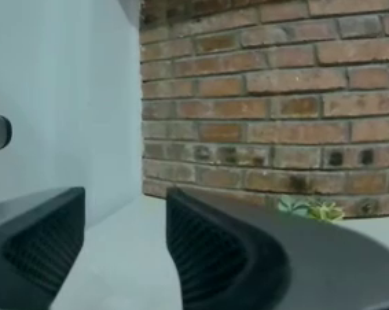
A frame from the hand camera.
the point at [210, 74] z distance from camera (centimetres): 52.9
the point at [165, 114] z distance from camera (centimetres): 58.7
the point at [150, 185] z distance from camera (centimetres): 64.6
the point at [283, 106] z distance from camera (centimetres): 50.0
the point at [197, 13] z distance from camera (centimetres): 49.8
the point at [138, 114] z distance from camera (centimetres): 60.2
